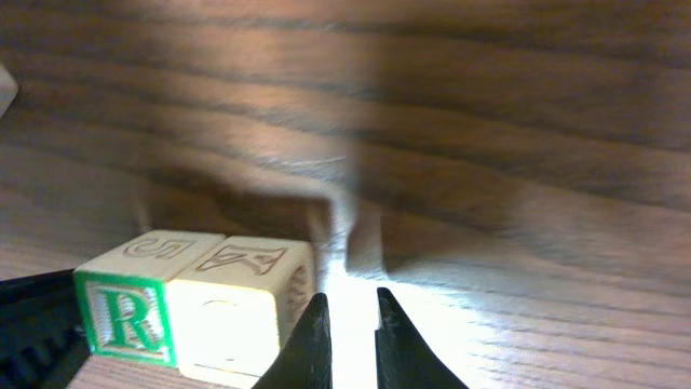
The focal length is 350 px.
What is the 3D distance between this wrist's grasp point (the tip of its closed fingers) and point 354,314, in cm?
1.9

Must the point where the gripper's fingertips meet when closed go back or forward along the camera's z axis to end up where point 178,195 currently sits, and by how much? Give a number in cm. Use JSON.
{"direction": "forward", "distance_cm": 2.2}

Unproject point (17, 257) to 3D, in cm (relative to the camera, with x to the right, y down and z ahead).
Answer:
(-13.3, 2.7, 14.3)

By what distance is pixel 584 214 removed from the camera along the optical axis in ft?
0.30

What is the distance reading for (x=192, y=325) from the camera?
0.298 feet

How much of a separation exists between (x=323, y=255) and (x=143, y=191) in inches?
2.62

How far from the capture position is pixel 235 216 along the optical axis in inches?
4.49

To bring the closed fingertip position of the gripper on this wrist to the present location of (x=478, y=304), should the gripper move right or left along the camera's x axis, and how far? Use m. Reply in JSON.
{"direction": "right", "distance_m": 0.040}

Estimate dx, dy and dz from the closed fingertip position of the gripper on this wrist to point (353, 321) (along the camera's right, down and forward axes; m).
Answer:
(0.004, 0.007, 0.019)

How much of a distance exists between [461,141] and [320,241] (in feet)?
0.17

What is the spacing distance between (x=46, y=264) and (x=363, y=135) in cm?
13.9

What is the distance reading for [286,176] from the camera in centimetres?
10.7

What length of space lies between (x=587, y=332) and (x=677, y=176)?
4.7cm

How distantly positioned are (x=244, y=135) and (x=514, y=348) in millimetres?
103

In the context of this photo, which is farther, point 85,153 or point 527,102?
point 85,153

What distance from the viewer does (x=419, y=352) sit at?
0.204 ft

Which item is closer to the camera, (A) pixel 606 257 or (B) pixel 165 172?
(A) pixel 606 257

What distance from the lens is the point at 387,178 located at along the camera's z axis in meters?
0.10

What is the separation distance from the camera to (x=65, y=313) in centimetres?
10.1

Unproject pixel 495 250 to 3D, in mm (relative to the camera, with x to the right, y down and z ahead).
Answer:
(43, 16, 98)

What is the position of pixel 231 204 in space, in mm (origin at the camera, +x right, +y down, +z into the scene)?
(-36, 4, 113)

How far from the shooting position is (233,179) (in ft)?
0.36

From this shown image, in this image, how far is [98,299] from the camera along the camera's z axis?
3.79 inches
